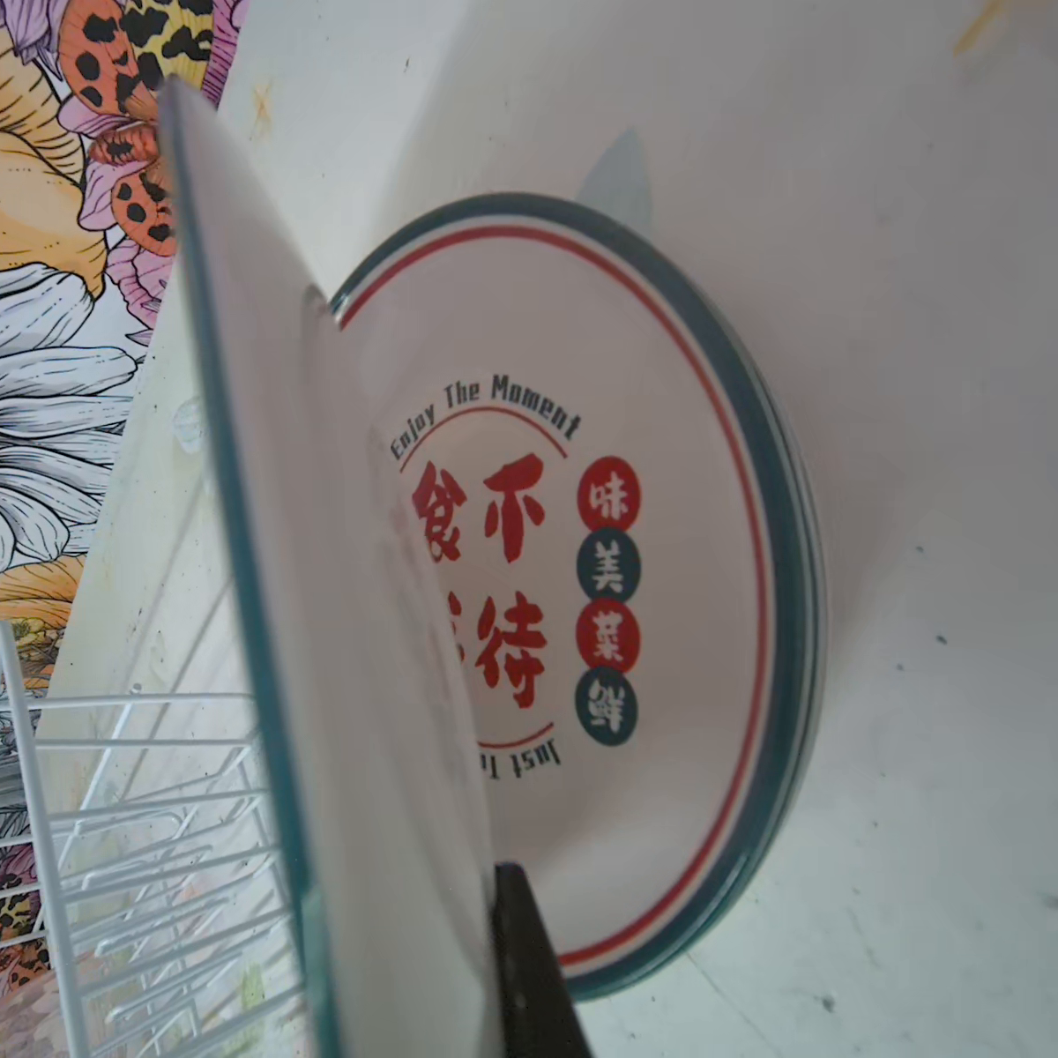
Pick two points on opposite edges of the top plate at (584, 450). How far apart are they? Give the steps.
Real size ~ 15.2 cm
Edges: (506, 195), (724, 910)
Size in the image = sqrt((724 - 506)**2 + (910 - 195)**2) = 747 px
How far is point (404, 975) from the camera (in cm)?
6.8
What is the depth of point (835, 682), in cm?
13.0
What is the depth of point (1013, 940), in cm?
11.1
